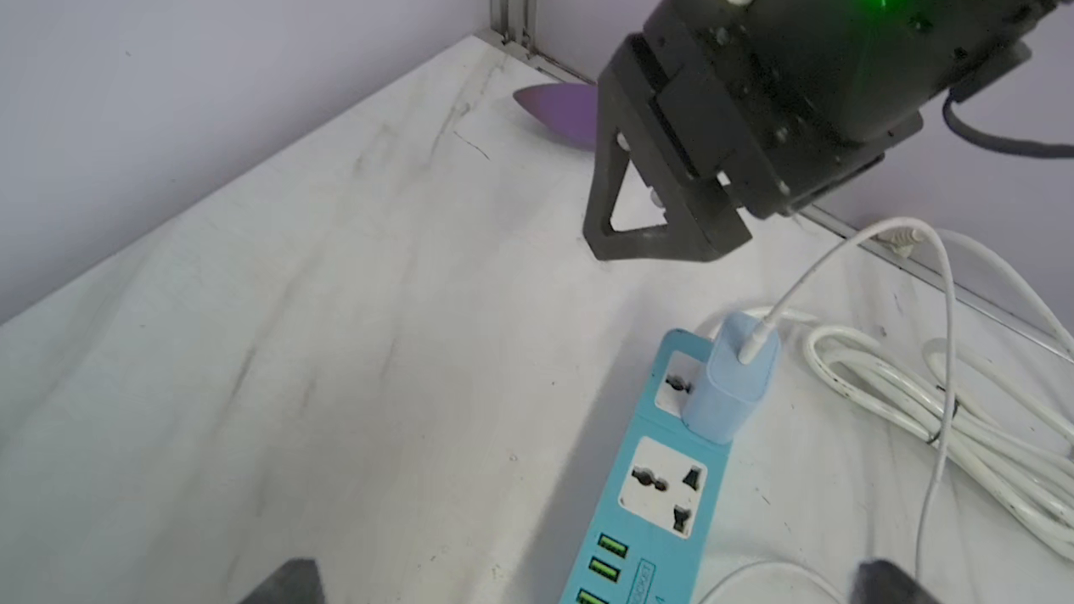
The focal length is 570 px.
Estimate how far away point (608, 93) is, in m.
0.196
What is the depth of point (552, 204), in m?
0.411
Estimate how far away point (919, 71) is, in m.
0.156
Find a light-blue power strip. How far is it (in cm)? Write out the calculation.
Position in the image: (627, 597)
Endpoints: (599, 500), (705, 538)
Size in the image = √((705 - 599)² + (538 - 500)²) = 113 px
Actual size ≈ 5.1 cm
Distance = focal length · actual size / size in the image = 570 · 5.1 / 113 = 25.7 cm
